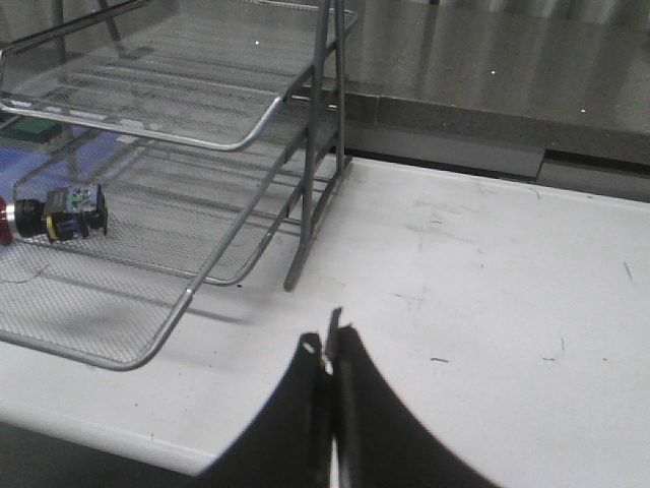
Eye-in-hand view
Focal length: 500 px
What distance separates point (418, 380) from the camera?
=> 41.2 cm
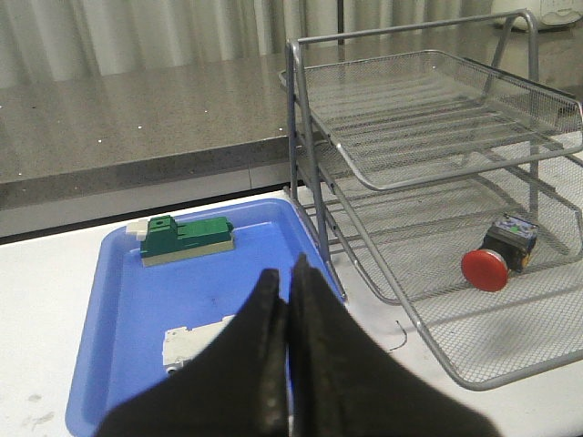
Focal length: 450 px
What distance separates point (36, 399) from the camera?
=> 42.2 cm
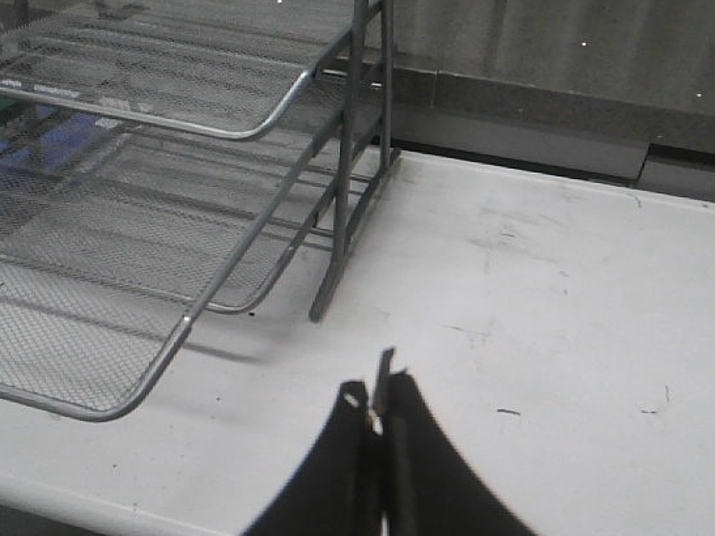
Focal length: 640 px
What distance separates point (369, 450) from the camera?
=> 8.9 cm
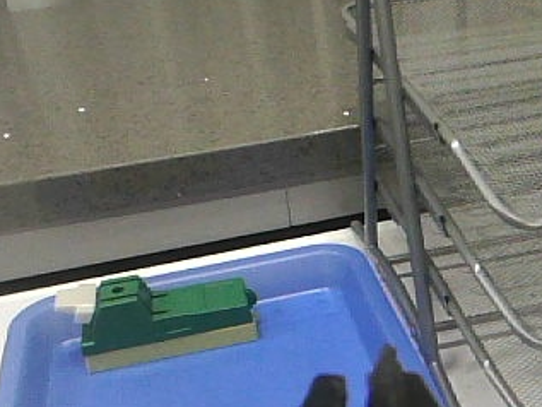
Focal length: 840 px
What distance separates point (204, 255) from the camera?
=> 74.2 cm
